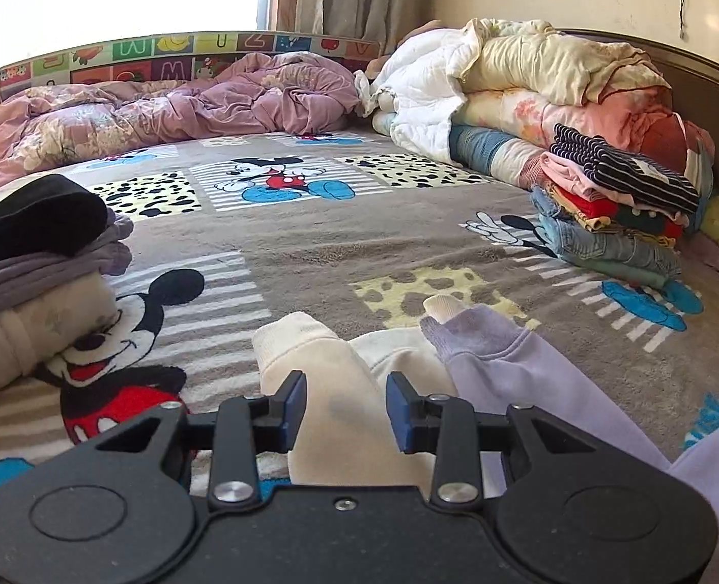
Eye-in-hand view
Range to the pink duvet at (166, 113) in centimetres?
Answer: about 100.6 cm
Tell me how far into the scene the Mickey Mouse blanket at (324, 250) sits, measured from the camera. (Unit: centimetres)
Answer: about 40.7 cm
Of the two, the surface at (195, 147) and the surface at (552, 132), which is closest to the camera?
Answer: the surface at (552, 132)
